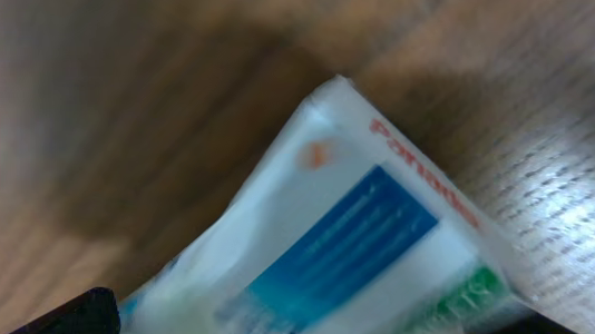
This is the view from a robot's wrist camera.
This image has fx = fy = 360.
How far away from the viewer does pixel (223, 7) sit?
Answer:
I'd estimate 9.0 cm.
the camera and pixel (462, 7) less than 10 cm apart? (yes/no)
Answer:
Yes.
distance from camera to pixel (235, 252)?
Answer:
Roughly 6.9 cm from the viewpoint.
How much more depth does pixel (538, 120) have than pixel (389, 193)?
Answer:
It's 2.1 cm deeper.
